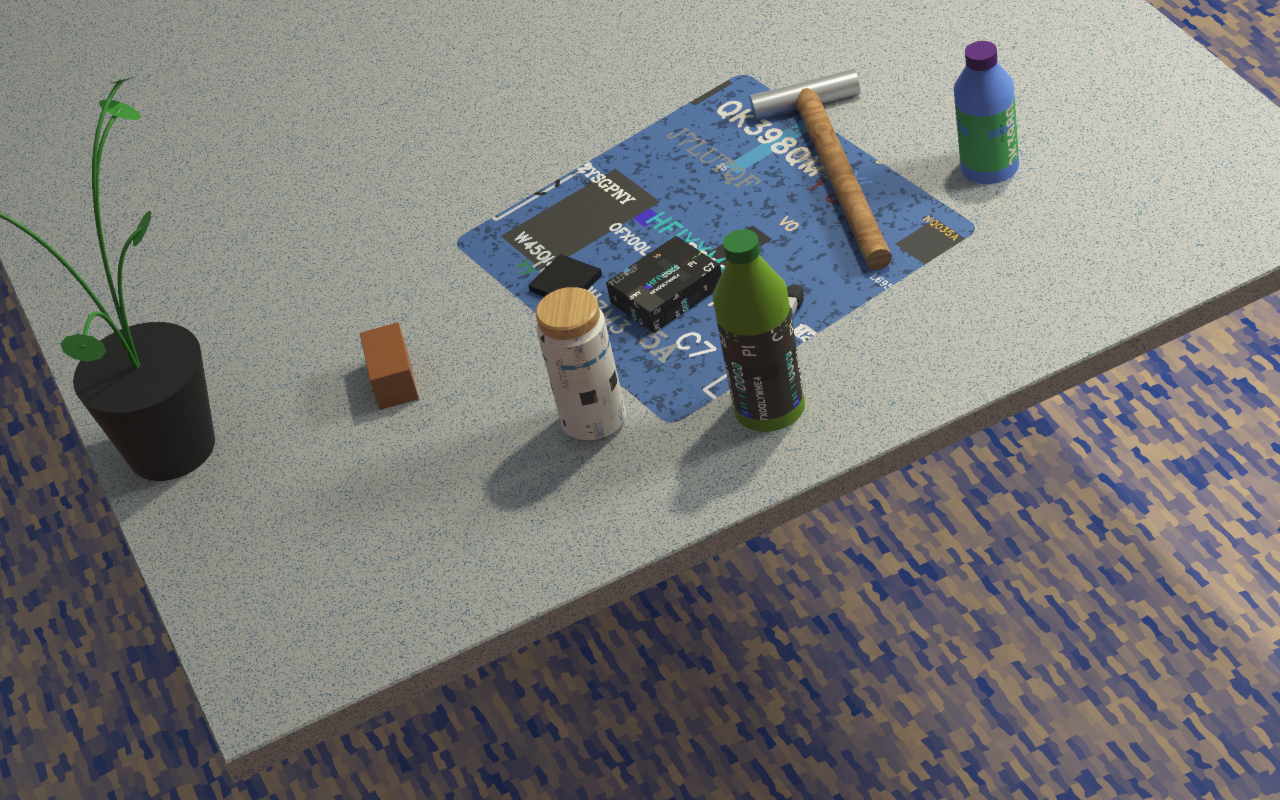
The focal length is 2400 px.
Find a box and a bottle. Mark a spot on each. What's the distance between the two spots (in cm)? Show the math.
Box: pixel (664, 284), depth ≈ 225.5 cm
Bottle: pixel (986, 117), depth ≈ 227.1 cm
Difference in the image plane ≈ 34.4 cm
Depth difference = 227.1 - 225.5 = 1.6 cm
Distance = √(difference in the image plane² + depth difference²) = √(34.4² + 1.6²) = 34.4 cm
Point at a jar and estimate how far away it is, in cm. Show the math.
Location: (580, 363)
Edges: (547, 372), (612, 355)
Size in pixels = √((612 - 547)² + (372 - 355)²) = 67 px
True size ≈ 5.9 cm
Depth = focal length × true size / size in pixels = 2400 × 5.9 / 67 = 211.3 cm
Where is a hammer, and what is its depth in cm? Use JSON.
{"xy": [830, 150], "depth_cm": 236.2}
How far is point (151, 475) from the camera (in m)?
2.210
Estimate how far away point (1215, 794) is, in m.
2.705
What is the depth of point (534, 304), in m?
2.308
